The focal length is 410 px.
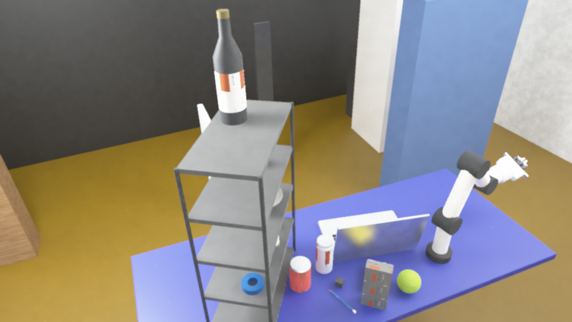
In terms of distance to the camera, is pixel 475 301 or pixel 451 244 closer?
pixel 451 244

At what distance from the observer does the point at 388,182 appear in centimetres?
283.3

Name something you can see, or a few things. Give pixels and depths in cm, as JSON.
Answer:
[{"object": "jar", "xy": [324, 254], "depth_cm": 144.0}, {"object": "bottle", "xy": [229, 74], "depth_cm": 105.8}, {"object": "laptop", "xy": [373, 234], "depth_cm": 145.9}, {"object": "can", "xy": [300, 274], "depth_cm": 137.9}]

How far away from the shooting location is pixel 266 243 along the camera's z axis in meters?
1.045

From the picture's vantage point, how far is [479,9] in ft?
7.353

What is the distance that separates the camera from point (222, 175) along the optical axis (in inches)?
37.51

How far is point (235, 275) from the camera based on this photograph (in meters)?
1.290

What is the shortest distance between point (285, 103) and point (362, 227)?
20.16 inches

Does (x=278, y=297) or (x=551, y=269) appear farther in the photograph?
(x=551, y=269)

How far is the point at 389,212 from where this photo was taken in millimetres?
1759

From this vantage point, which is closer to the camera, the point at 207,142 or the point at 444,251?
the point at 207,142

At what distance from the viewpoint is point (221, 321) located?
1.332 metres

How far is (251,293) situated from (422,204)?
948 mm

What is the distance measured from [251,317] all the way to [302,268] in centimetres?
23.2

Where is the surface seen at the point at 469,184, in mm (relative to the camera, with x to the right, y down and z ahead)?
(621, 79, 1382)

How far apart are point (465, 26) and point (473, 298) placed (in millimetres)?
1508

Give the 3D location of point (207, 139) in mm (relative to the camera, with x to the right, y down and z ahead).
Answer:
(-206, -56, 1079)

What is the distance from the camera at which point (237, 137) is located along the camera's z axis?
1.084 meters
